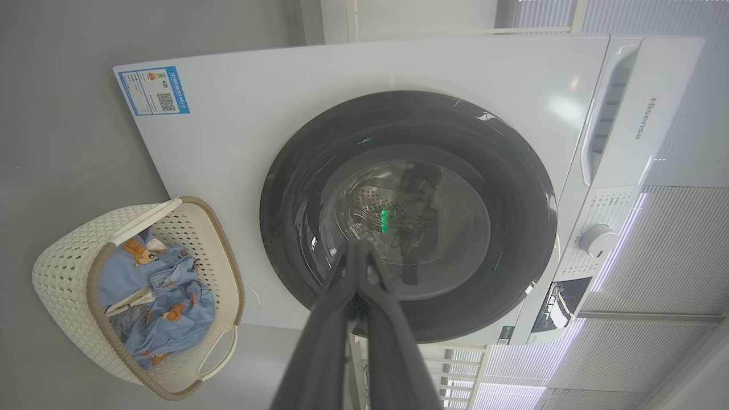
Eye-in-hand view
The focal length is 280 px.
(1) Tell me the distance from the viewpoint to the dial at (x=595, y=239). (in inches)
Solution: 16.6 inches
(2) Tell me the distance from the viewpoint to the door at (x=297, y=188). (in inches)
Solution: 17.1 inches
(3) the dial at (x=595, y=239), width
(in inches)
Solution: 2.0 inches
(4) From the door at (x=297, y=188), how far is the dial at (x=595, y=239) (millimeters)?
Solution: 466 millimeters
